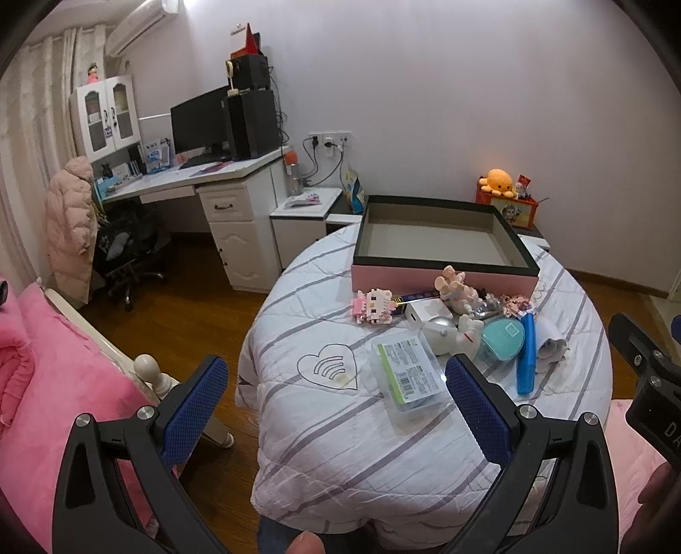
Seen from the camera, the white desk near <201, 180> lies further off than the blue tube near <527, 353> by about 86.4 centimeters.
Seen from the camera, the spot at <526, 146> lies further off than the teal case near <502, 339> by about 77.7 centimeters.
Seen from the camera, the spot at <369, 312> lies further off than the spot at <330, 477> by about 12.4 centimeters.
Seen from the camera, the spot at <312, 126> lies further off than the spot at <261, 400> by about 105.7 centimeters.
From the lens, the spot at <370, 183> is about 145.2 centimeters away.
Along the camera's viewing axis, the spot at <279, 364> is 28.4 centimeters out.
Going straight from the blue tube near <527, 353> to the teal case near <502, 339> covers 3.8 centimeters.
